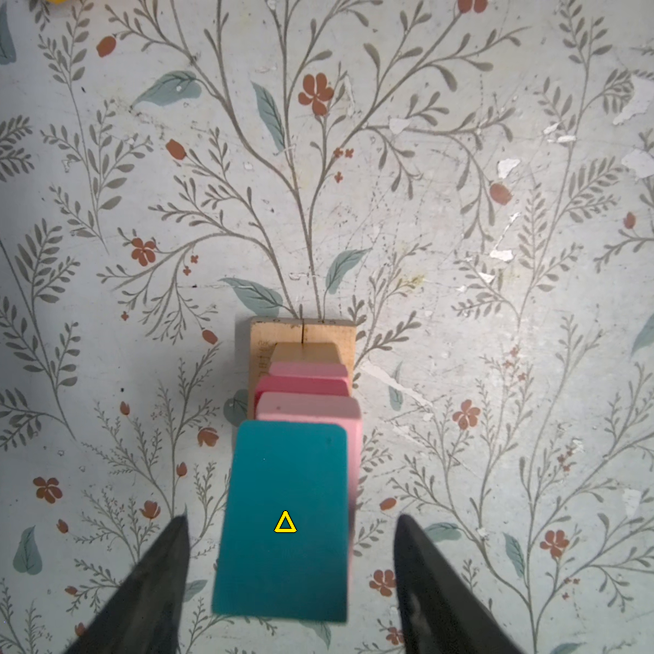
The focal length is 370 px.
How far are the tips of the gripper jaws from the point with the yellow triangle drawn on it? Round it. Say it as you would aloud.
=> one centimetre
